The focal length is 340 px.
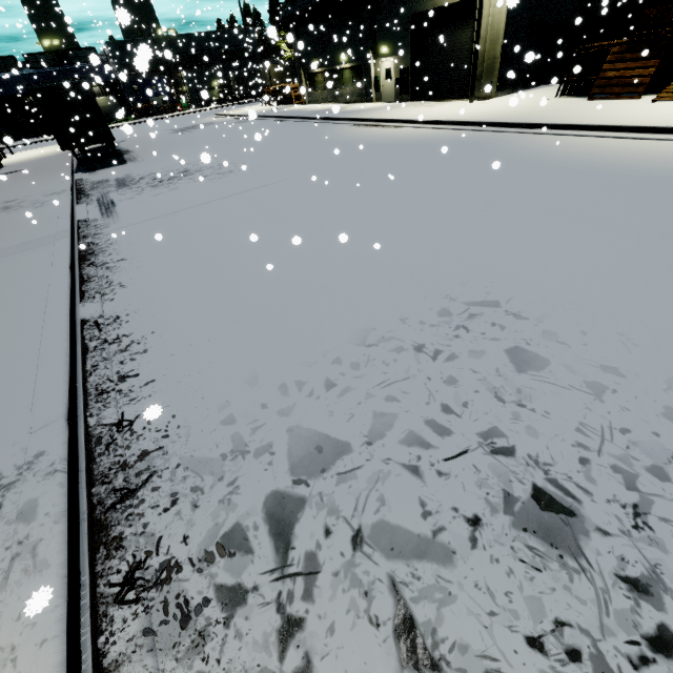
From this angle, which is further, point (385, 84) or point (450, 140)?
point (385, 84)

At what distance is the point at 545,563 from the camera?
230 centimetres

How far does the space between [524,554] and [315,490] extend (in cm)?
160

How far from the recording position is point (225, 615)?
90.4 inches

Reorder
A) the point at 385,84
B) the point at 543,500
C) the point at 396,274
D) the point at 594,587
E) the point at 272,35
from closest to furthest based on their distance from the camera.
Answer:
the point at 594,587 < the point at 543,500 < the point at 272,35 < the point at 396,274 < the point at 385,84

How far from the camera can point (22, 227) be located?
1019 cm

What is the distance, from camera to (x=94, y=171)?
1873 cm

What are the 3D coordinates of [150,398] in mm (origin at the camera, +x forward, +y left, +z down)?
(4047, 2232, 740)

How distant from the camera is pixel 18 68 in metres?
55.1

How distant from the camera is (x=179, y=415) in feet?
12.4

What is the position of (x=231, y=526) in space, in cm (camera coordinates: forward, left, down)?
(276, 86, 156)

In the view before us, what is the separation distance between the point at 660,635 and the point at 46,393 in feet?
18.8

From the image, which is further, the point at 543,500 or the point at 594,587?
the point at 543,500

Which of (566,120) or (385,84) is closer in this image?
(566,120)

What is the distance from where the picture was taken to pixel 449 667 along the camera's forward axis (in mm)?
1972

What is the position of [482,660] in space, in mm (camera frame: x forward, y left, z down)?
(1979, -856, 1907)

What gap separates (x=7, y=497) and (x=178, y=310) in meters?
3.25

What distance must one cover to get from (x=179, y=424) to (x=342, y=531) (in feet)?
7.03

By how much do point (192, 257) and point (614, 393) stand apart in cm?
748

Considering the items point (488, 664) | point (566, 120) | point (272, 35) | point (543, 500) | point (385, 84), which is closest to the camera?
point (488, 664)

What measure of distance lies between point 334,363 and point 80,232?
9.71 m

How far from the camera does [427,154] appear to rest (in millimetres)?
11914

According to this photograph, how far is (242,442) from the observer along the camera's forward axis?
3.39 meters
